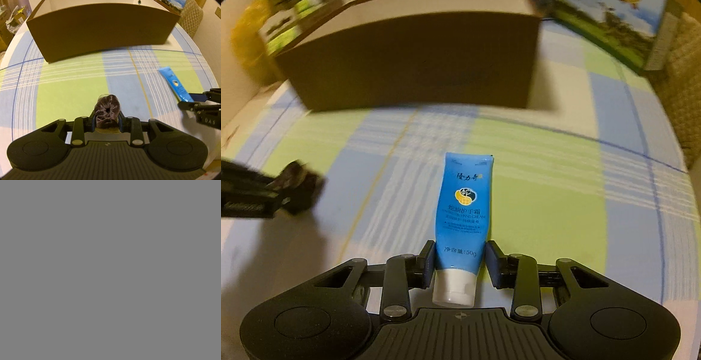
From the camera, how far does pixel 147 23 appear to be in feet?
0.61

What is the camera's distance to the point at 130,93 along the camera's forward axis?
19.7cm

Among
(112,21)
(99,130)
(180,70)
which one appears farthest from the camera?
(180,70)

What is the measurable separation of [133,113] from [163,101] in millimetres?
76

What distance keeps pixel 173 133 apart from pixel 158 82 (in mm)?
172

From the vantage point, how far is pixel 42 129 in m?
0.07

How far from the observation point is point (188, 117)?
0.18 metres

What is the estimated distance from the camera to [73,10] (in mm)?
121

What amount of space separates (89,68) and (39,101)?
0.414 feet

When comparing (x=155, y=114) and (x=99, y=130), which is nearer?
(x=99, y=130)

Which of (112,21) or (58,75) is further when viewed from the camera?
(58,75)

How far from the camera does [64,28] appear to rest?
0.15 meters

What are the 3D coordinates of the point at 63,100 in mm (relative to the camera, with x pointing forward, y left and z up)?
(180, 84, -22)

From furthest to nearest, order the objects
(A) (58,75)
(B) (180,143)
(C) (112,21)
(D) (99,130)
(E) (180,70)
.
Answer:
(E) (180,70) > (A) (58,75) > (C) (112,21) > (D) (99,130) > (B) (180,143)

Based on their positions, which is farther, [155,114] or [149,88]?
[149,88]

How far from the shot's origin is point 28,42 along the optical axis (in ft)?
0.78

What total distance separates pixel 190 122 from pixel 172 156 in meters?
0.21

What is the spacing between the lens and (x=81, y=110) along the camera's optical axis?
0.572 feet

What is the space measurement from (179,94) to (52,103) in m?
0.26

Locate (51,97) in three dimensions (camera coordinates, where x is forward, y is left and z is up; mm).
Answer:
(179, 110, -18)

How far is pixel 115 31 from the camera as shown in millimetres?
191

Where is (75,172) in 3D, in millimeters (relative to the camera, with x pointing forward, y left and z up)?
(35, 15, -40)

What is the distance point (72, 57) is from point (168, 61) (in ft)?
0.82
